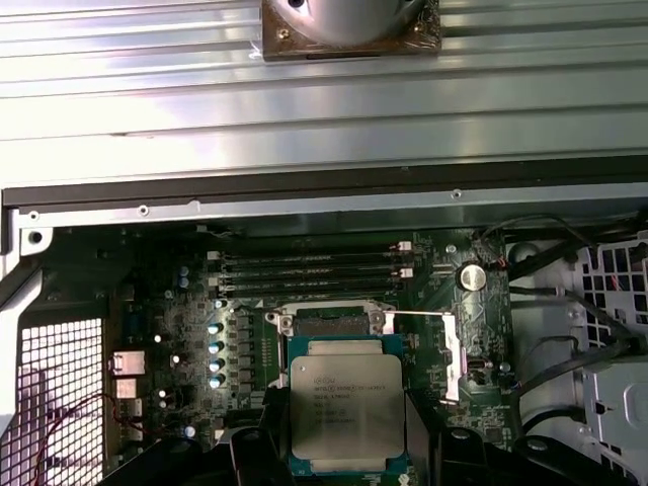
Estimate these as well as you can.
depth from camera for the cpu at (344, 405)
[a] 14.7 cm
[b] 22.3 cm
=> a
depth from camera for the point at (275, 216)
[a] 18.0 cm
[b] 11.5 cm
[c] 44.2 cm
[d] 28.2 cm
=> a
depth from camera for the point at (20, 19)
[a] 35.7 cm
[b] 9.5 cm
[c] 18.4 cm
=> a
